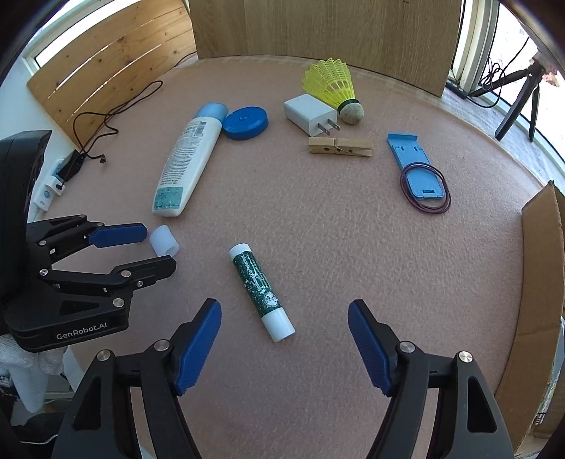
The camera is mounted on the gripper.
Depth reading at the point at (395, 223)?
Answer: 15.4 cm
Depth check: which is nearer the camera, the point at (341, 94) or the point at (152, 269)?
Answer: the point at (152, 269)
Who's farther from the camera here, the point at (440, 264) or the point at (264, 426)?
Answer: the point at (440, 264)
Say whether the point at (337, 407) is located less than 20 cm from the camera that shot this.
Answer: yes
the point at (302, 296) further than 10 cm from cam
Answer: yes
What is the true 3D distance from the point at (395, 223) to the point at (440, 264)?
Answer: 5.1 cm
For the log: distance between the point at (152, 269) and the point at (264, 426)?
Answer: 13.7 cm
